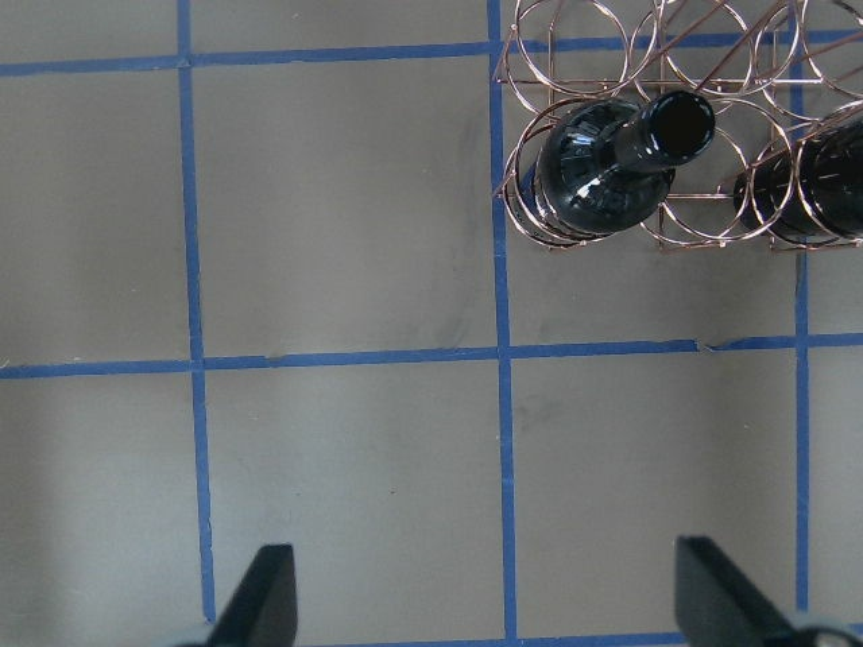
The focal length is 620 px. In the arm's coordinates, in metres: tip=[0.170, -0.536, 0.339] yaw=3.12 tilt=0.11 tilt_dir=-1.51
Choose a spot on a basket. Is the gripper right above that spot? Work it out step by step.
Basket: pixel (713, 216)
Going straight down, the gripper lands at: (455, 402)
Gap right in the image ≈ 0.205 m
Gap up in the image ≈ 0.145 m
Image right, in the arm's axes = (cos(yaw), sin(yaw)) = (cos(3.12), sin(3.12)) = (-1.000, 0.022)
Image up, in the arm's axes = (-sin(yaw), cos(yaw)) = (-0.022, -1.000)
Move = gap right × image right + gap up × image up = 0.205 × (-1.000, 0.022) + 0.145 × (-0.022, -1.000) = (-0.208, -0.140) m
Goal = tip + move = (0.170, -0.536) + (-0.208, -0.140) = (-0.038, -0.676) m
Distance to move = √((-0.208)² + (-0.140)²) = 0.251 m
Lined up (within 0.02 m)? 0.251 ≥ 0.02, so no
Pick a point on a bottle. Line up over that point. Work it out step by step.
Bottle: pixel (608, 170)
Going straight down, the gripper lands at: (455, 402)
Gap right in the image ≈ 0.072 m
Gap up in the image ≈ 0.135 m
Image right, in the arm's axes = (cos(yaw), sin(yaw)) = (cos(3.12), sin(3.12)) = (-1.000, 0.022)
Image up, in the arm's axes = (-sin(yaw), cos(yaw)) = (-0.022, -1.000)
Move = gap right × image right + gap up × image up = 0.072 × (-1.000, 0.022) + 0.135 × (-0.022, -1.000) = (-0.075, -0.133) m
Goal = tip + move = (0.170, -0.536) + (-0.075, -0.133) = (0.095, -0.669) m
Distance to move = √((-0.075)² + (-0.133)²) = 0.153 m
Lined up already (within 0.02 m)? 0.153 ≥ 0.02, so no
